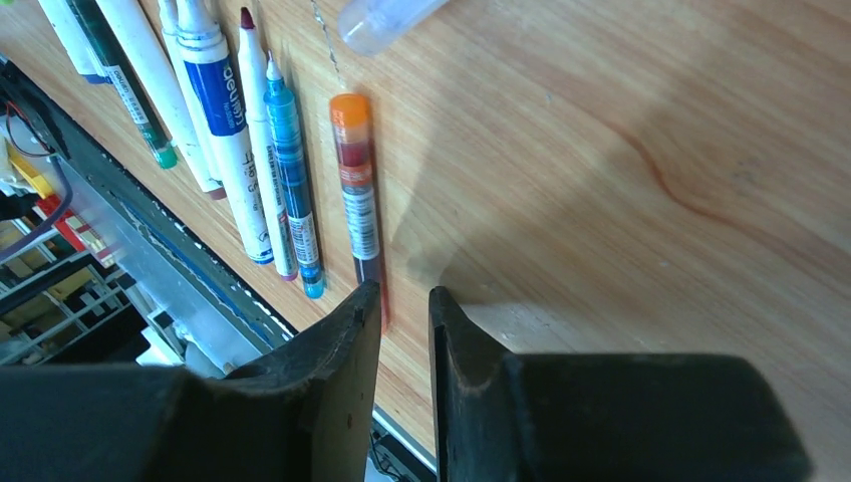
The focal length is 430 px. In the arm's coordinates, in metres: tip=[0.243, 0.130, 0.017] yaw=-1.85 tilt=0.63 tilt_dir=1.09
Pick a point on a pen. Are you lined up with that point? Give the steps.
Pen: pixel (279, 97)
Going straight down, the gripper lands at: (416, 277)
Error right in the picture: about -0.045 m
Error up in the picture: about 0.058 m
Picture right, in the arm's axes = (cos(yaw), sin(yaw)) = (cos(-1.85), sin(-1.85)) = (-0.276, -0.961)
Picture up, in the arm's axes = (-sin(yaw), cos(yaw)) = (0.961, -0.276)
Move = error right * picture right + error up * picture up = -0.045 * (-0.276, -0.961) + 0.058 * (0.961, -0.276) = (0.068, 0.027) m
Goal = tip + move = (0.243, 0.130) + (0.068, 0.027) = (0.311, 0.157) m
Length of the move = sqrt(0.068^2 + 0.027^2) = 0.073 m
Lined up (within 0.02 m)? 0.073 >= 0.02, so no
